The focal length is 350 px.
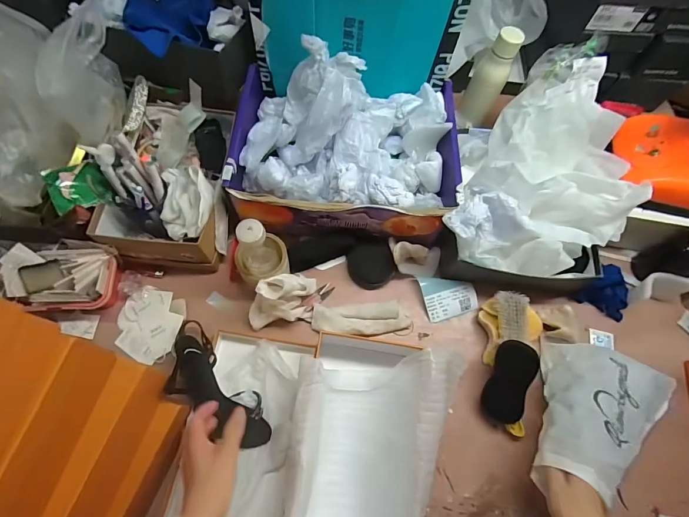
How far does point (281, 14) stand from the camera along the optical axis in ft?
1.96

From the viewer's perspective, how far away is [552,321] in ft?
2.09

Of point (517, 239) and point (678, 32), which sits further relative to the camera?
point (678, 32)

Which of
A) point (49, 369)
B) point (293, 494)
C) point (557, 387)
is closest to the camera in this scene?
point (49, 369)

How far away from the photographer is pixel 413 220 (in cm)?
61.7

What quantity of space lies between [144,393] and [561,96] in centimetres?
80.5

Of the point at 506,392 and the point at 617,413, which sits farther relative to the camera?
the point at 506,392

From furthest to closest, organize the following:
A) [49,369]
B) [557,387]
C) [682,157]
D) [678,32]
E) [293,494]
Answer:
1. [678,32]
2. [682,157]
3. [557,387]
4. [293,494]
5. [49,369]

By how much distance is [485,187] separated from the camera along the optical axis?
60.7 centimetres

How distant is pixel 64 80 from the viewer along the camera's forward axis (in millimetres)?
510

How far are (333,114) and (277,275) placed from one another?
0.28m

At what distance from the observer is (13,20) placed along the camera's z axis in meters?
0.50

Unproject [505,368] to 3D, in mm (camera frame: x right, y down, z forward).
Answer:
(267, 183, 582)

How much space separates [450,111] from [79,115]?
2.135ft

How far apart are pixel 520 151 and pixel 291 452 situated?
2.024 feet

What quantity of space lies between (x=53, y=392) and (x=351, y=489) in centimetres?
40.7

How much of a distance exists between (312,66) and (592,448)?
714 mm

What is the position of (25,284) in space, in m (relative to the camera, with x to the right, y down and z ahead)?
(-0.516, 0.042, 0.568)

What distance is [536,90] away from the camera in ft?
2.12

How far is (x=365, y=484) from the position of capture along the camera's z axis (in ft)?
1.70

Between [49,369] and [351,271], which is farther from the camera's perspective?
[351,271]

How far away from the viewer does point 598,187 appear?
57.3 centimetres

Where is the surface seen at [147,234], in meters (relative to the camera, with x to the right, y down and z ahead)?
(-0.375, -0.046, 0.667)
